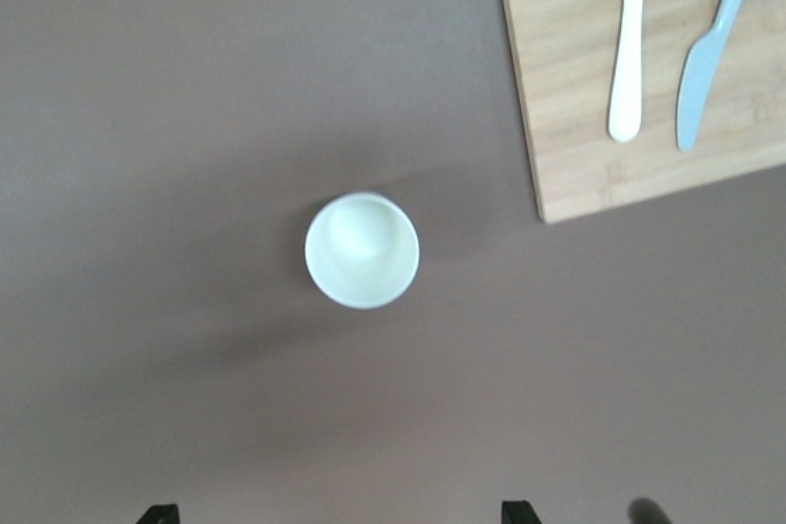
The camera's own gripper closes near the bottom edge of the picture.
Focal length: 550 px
Operator: How far in the gripper's pointing direction does the upright cup near 362,250 lie beyond the fingertips? (Unit: meters) Just the number.
Robot: 0.290
Operator: what's the in-plane offset to the upright cup near 362,250 from the tool tip's line
(Unit: meters) Just the number. Use signs: + is right and down.
Robot: (0.002, -0.077)
